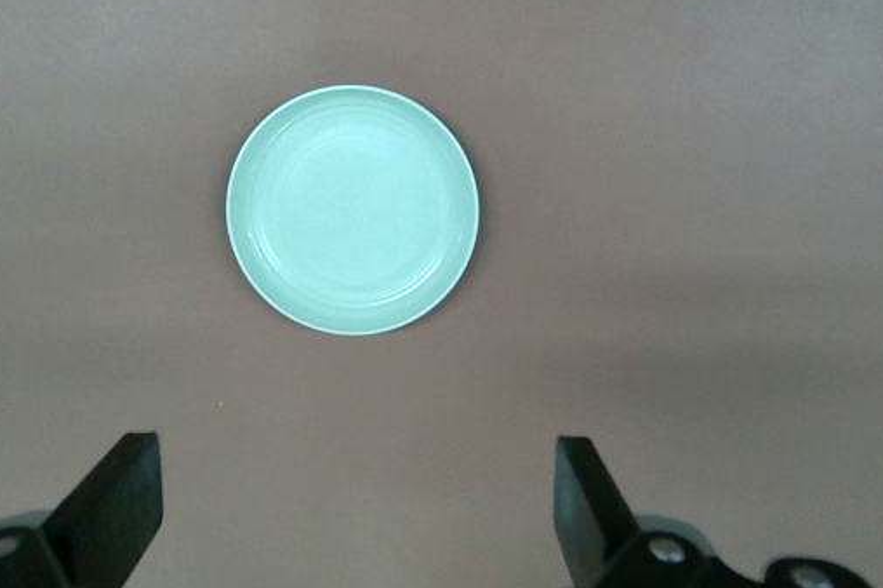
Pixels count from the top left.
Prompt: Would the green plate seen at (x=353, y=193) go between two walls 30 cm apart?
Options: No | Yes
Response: Yes

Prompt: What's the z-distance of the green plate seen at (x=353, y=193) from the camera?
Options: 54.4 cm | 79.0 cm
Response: 54.4 cm

